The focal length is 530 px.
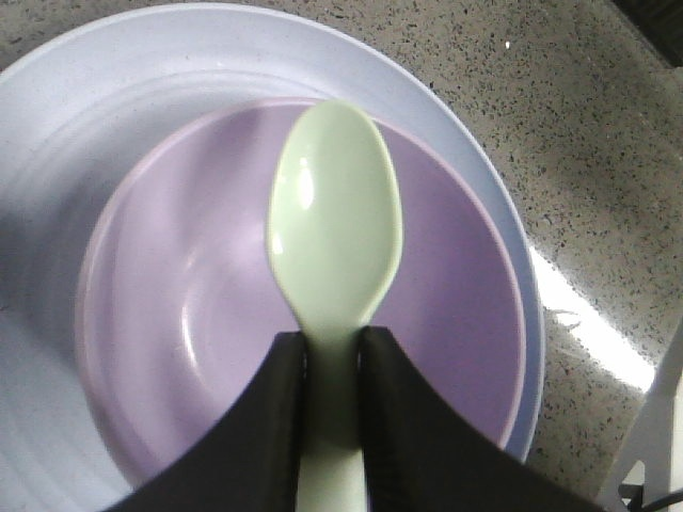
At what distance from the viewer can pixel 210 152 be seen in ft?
0.59

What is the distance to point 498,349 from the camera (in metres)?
0.17

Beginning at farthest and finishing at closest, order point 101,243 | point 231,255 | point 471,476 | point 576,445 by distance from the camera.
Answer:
point 576,445 → point 231,255 → point 101,243 → point 471,476

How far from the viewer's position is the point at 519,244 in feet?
0.73

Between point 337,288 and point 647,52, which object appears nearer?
point 337,288

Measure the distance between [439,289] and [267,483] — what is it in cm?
13.6

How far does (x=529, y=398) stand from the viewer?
0.20 m

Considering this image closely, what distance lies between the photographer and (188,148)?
0.570 ft

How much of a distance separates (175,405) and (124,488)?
0.03 meters

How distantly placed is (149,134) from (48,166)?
4.0cm

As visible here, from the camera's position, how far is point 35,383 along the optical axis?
173 mm

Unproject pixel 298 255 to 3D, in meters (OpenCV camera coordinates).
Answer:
(-0.006, 0.005, 0.122)

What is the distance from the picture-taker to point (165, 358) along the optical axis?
17.6 centimetres

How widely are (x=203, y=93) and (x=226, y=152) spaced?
0.05m

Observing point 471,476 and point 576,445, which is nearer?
point 471,476

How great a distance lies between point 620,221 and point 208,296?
243 millimetres

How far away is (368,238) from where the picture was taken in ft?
0.40

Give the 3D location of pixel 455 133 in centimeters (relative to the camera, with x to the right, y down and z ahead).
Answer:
(5.8, -4.4, 23.3)

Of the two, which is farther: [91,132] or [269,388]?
[91,132]

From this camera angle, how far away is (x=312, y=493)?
0.11m

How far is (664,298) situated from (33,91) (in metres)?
0.33

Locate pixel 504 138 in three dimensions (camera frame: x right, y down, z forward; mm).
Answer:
(100, -53, 295)

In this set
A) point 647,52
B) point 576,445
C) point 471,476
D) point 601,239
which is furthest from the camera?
point 647,52
